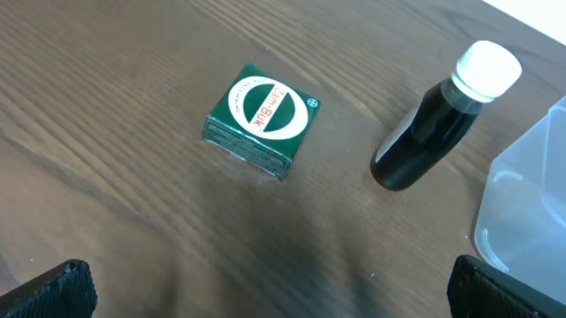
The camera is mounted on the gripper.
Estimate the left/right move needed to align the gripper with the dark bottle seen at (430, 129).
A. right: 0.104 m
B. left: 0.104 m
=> A.
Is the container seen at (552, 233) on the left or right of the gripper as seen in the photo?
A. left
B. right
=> B.
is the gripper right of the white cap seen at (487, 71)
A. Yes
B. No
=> B.
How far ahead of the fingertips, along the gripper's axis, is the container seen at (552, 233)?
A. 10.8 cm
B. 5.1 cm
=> A.
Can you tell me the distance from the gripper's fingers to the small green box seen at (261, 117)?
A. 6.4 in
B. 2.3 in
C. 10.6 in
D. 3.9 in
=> A.
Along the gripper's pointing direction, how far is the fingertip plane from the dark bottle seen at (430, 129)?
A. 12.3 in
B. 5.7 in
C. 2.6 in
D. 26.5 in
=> B.
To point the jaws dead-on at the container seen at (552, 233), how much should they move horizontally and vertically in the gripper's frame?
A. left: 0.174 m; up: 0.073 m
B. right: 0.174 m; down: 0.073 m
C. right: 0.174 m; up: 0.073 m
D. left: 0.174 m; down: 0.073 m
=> B.
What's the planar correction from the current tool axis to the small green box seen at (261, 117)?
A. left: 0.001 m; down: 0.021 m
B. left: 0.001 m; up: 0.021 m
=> A.
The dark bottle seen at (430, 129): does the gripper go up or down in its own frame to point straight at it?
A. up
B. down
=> B.
